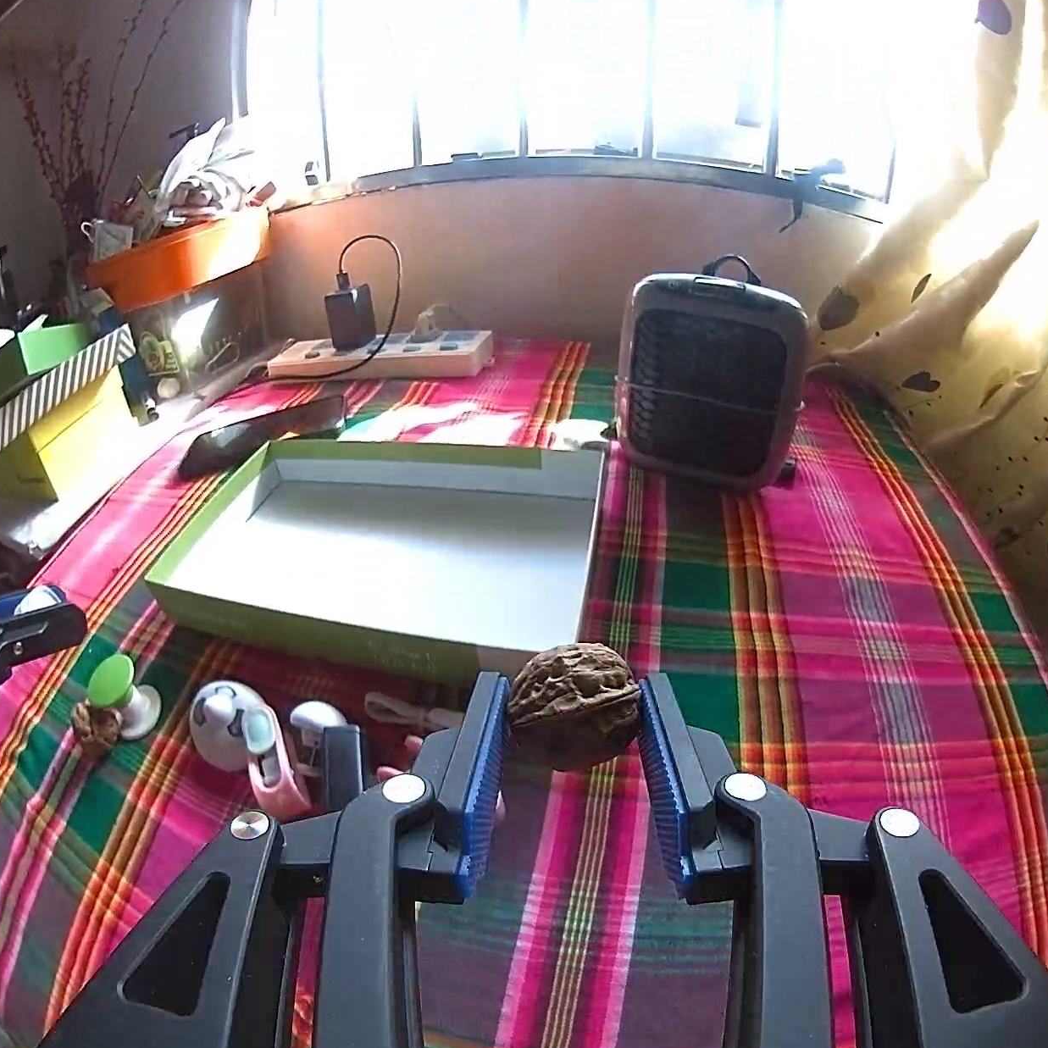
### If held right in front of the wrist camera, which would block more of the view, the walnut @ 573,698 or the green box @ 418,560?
The green box.

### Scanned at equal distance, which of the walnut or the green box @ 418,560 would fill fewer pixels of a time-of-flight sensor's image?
The walnut.

